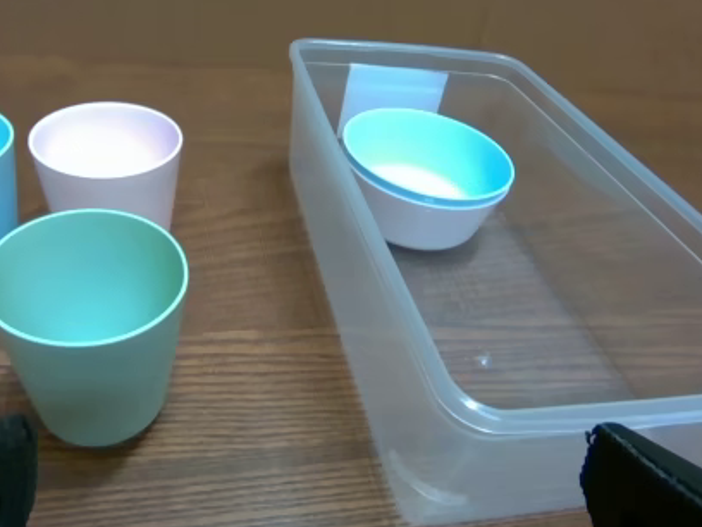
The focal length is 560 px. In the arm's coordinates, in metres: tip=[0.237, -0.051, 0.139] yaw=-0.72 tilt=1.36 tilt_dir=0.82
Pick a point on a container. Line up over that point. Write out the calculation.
Container: pixel (597, 317)
Where the gripper would land: below the image
Gap right in the image ~ 0.203 m
Gap up in the image ~ 0.192 m
Image right, in the arm's axes = (cos(yaw), sin(yaw)) = (cos(-0.72), sin(-0.72)) = (0.752, -0.659)
Image up, in the arm's axes = (-sin(yaw), cos(yaw)) = (0.659, 0.752)
Move = gap right * image right + gap up * image up = 0.203 * (0.752, -0.659) + 0.192 * (0.659, 0.752) = (0.279, 0.011) m
Target = tip + move = (0.237, -0.051) + (0.279, 0.011) = (0.516, -0.040) m
Length of the move = sqrt(0.279**2 + 0.011**2) = 0.279 m
Lined up already (within 0.02 m)? 0.279 >= 0.02, so no
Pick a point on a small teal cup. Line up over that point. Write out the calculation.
Small teal cup: pixel (81, 293)
Where the gripper would land: below the image
Gap right in the image ~ -0.093 m
Gap up in the image ~ 0.136 m
Image right, in the arm's axes = (cos(yaw), sin(yaw)) = (cos(-0.72), sin(-0.72)) = (0.752, -0.659)
Image up, in the arm's axes = (-sin(yaw), cos(yaw)) = (0.659, 0.752)
Move = gap right * image right + gap up * image up = -0.093 * (0.752, -0.659) + 0.136 * (0.659, 0.752) = (0.020, 0.164) m
Target = tip + move = (0.237, -0.051) + (0.020, 0.164) = (0.257, 0.113) m
Length of the move = sqrt(0.020**2 + 0.164**2) = 0.165 m
Lined up already (within 0.02 m)? 0.165 >= 0.02, so no
